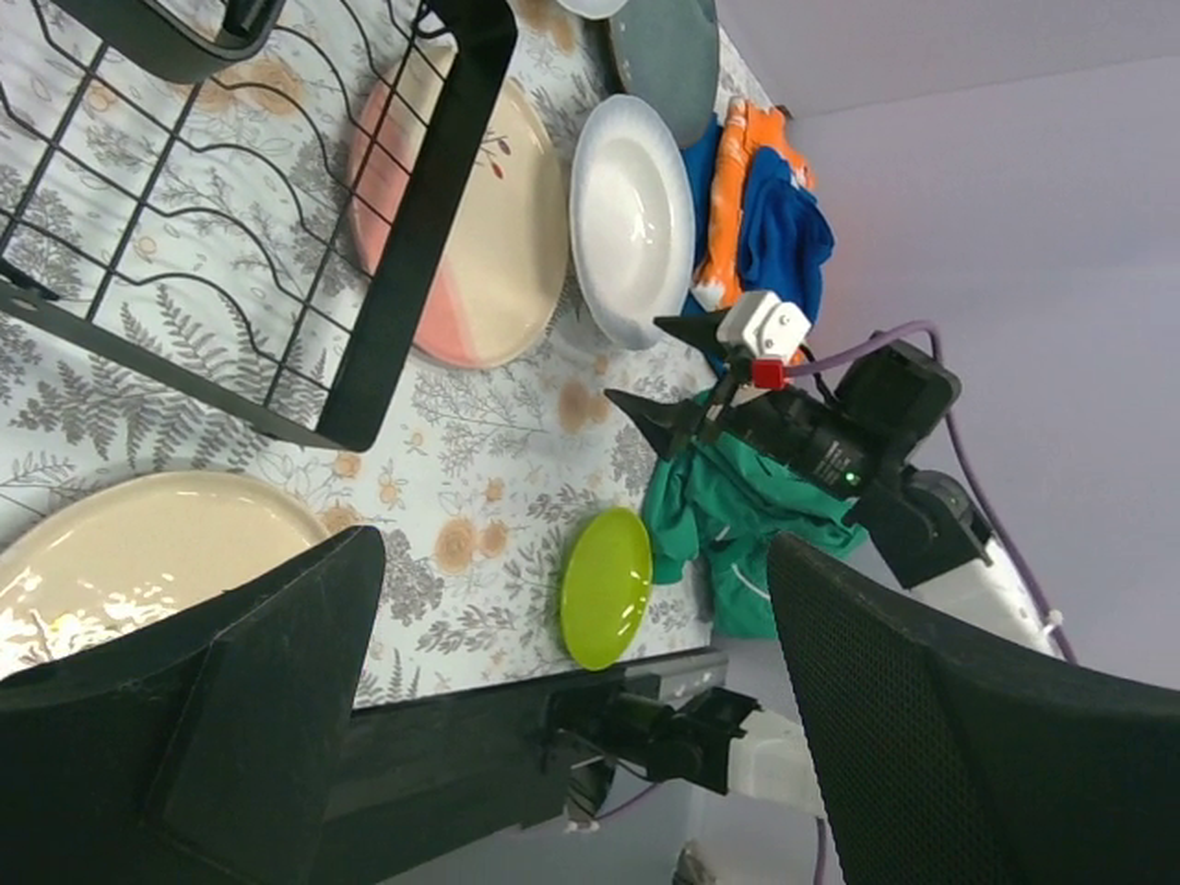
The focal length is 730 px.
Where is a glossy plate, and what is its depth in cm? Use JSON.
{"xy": [609, 576], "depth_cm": 68.8}
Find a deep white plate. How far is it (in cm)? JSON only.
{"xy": [629, 194], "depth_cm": 66.9}
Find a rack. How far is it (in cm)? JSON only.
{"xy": [190, 222], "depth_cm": 35.4}
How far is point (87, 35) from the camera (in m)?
0.311
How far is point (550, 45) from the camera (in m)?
0.564
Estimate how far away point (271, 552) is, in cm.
39.7
